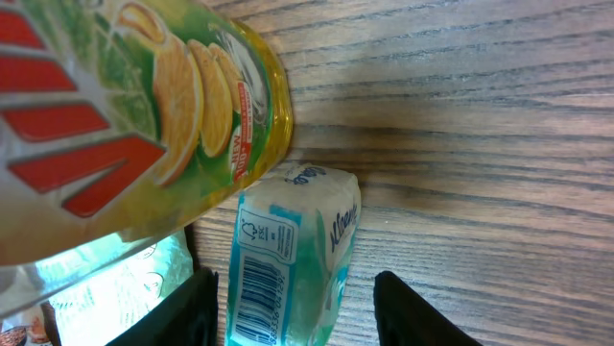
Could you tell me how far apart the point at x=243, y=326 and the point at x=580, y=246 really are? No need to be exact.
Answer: 119 mm
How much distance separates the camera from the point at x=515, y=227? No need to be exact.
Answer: 113 mm
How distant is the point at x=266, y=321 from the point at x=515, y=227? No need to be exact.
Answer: 94 mm
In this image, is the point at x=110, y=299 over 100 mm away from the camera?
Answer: yes
